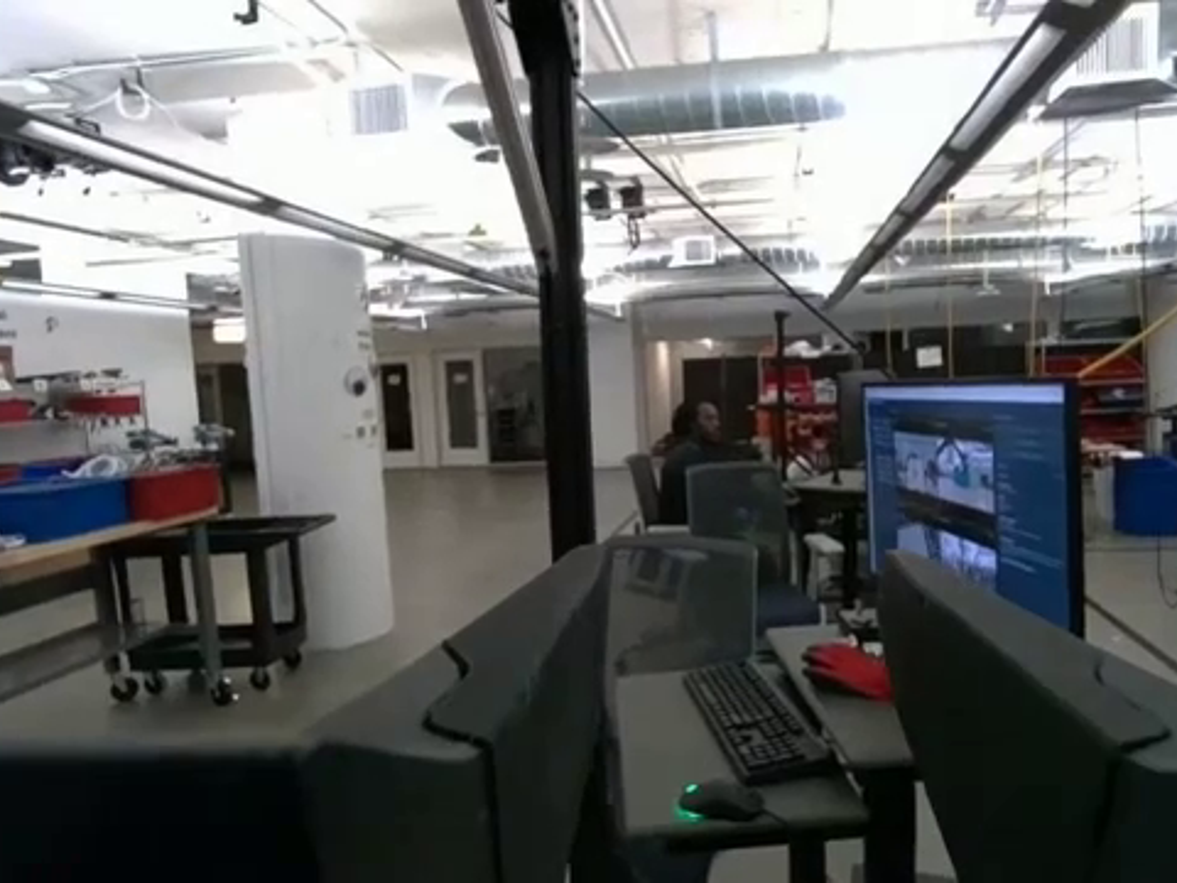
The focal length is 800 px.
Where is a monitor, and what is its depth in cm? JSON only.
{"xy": [972, 442], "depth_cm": 121.9}
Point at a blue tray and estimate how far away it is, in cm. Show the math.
Position in the image: (50, 511)
Edge pixels: (25, 481), (32, 542)
Size in pixels = √((32 − 25)² + (542 − 481)²) = 61 px
True size ≈ 23.9 cm
Distance = focal length × true size ÷ size in pixels = 800 × 23.9 ÷ 61 = 313.4 cm
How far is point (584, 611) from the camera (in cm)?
8.6
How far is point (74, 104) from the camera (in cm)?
370.7
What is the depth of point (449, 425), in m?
5.714
